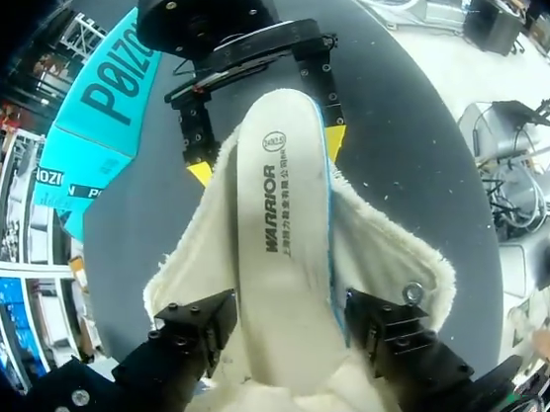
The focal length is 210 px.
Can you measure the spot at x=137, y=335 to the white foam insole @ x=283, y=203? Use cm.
approximately 28.9 cm

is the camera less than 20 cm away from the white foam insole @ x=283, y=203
yes

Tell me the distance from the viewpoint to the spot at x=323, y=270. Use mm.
approximately 99 mm

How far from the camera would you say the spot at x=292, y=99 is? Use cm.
approximately 11.4 cm

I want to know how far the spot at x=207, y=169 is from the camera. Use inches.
approximately 5.7 in

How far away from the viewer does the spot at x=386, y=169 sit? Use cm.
approximately 14.3 cm

